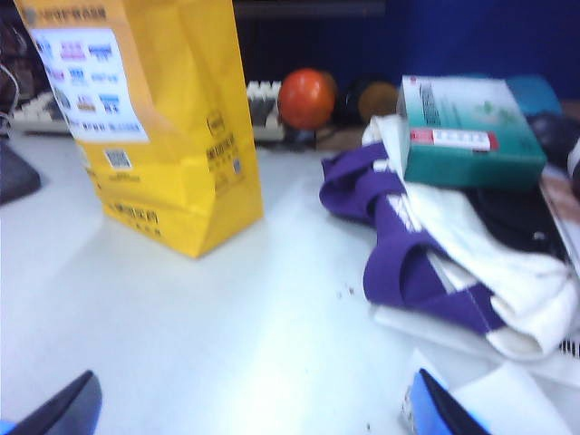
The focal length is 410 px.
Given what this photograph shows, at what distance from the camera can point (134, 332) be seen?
1.017 ft

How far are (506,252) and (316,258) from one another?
0.505ft

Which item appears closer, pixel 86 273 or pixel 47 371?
pixel 47 371

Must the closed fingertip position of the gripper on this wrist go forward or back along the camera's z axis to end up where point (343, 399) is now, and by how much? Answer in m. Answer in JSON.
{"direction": "forward", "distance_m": 0.163}

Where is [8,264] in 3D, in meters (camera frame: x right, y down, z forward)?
(-0.266, 0.045, 0.384)

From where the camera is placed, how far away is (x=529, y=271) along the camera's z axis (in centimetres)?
28.2

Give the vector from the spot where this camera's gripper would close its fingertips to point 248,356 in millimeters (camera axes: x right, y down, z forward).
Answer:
(-23, 61, 192)

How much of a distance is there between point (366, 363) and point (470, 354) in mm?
72

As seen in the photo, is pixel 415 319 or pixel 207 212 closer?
pixel 415 319

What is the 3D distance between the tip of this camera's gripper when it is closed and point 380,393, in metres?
0.192

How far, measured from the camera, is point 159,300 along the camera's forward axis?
33.7 cm

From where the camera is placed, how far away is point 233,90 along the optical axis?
1.170 ft

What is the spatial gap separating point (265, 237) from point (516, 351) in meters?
0.231

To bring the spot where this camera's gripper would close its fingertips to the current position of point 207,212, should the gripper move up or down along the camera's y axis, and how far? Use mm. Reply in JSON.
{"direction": "up", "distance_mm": 40}

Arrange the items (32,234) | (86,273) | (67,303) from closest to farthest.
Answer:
(67,303) < (86,273) < (32,234)

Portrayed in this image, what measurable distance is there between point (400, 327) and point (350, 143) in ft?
1.057

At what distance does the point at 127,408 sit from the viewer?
258 millimetres

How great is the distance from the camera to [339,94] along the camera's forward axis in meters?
0.580

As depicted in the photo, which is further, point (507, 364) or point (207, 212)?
point (207, 212)

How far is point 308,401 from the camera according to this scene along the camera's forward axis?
0.257 m

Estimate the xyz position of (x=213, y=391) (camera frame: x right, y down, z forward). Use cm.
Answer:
(-5.3, 11.3, 26.6)

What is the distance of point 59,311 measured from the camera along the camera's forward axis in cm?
33.0

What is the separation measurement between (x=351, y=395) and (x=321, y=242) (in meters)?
0.162

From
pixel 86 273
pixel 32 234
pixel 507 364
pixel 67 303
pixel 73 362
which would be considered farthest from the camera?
pixel 32 234

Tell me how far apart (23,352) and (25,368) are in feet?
0.051

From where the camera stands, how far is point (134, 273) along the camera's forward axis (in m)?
0.367

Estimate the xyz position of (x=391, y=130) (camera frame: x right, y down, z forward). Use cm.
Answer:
(9.8, -8.8, 42.3)
